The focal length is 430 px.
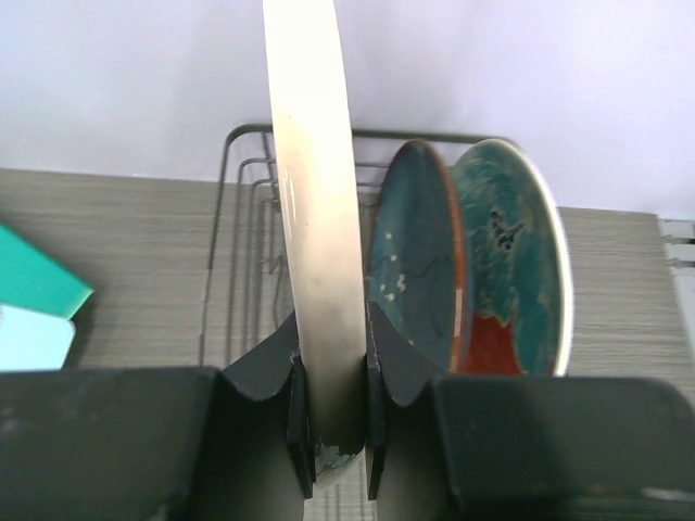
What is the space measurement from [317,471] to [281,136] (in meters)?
0.074

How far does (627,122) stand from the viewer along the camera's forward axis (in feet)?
1.125

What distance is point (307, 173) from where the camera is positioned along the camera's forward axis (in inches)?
3.04

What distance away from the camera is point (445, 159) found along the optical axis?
0.389m

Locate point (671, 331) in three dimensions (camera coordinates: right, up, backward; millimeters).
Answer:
(348, -77, -454)

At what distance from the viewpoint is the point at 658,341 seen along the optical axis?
448 millimetres

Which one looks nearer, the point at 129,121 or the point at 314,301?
the point at 314,301

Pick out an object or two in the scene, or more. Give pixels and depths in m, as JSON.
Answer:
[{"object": "cream-edged plate", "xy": [310, 163], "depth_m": 0.077}]

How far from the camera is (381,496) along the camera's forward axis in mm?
72

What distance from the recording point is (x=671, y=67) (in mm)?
287

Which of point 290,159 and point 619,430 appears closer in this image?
point 619,430

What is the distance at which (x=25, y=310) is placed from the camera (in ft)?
1.116

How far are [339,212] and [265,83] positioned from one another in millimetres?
257

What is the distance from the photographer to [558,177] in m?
0.426

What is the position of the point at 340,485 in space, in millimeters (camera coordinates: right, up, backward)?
(-8, -194, -364)

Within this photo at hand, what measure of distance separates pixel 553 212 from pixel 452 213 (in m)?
0.054

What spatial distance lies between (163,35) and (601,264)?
18.47 inches

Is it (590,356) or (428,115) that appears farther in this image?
(590,356)
